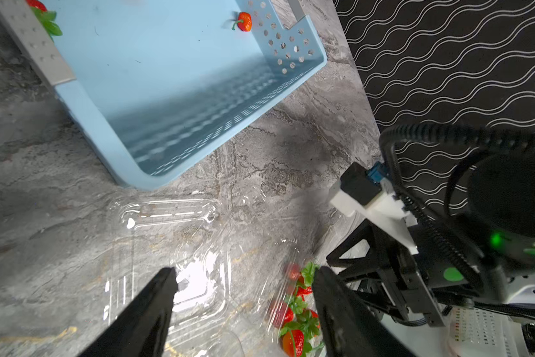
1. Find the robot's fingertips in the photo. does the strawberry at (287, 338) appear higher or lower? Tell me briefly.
In the photo, the strawberry at (287, 338) appears lower than the robot's fingertips.
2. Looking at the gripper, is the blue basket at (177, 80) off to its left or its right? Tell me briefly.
Should be left.
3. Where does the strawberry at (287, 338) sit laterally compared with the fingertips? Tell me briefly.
Roughly 4.7 cm right.
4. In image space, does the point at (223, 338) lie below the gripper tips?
Yes.
